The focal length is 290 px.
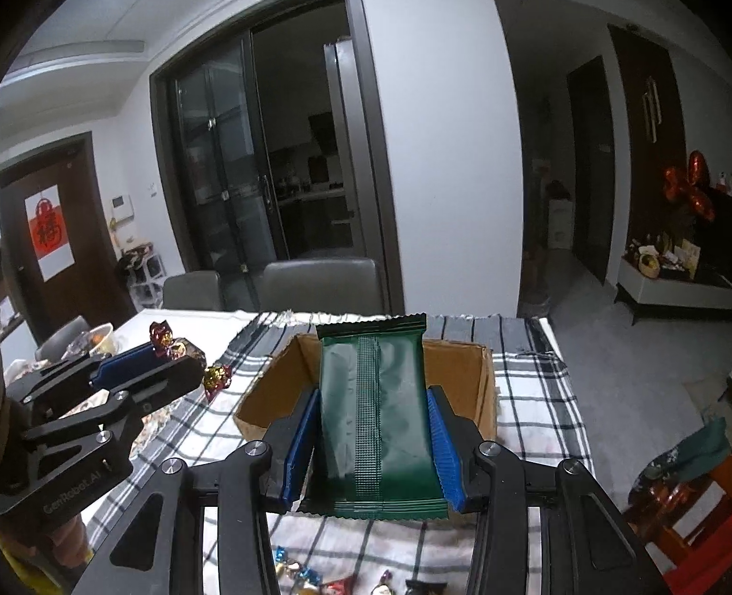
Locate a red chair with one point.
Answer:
(701, 547)

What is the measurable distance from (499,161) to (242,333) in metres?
1.17

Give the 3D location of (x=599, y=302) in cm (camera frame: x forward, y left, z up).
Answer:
(179.4, -186.0, -1.2)

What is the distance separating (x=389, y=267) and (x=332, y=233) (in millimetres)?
2226

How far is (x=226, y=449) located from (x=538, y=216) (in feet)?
11.45

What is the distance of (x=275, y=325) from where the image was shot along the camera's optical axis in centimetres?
70.9

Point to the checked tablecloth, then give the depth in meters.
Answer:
(533, 400), 0.375 meters

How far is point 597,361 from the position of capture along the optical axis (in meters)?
1.29

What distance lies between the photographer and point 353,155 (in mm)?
1430

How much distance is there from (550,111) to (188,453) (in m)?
3.85

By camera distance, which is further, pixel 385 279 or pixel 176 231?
pixel 176 231

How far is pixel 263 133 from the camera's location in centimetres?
138.3

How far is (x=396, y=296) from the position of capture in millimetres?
1538

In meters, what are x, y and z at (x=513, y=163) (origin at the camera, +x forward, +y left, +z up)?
(1.053, -0.628, 0.584)

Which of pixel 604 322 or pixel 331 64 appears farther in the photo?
pixel 604 322

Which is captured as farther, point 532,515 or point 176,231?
point 176,231

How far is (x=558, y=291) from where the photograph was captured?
2.06m

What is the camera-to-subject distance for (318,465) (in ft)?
0.31

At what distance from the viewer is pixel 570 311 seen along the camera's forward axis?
5.829 ft

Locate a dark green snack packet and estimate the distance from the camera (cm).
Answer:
[375,414], 10.6 cm
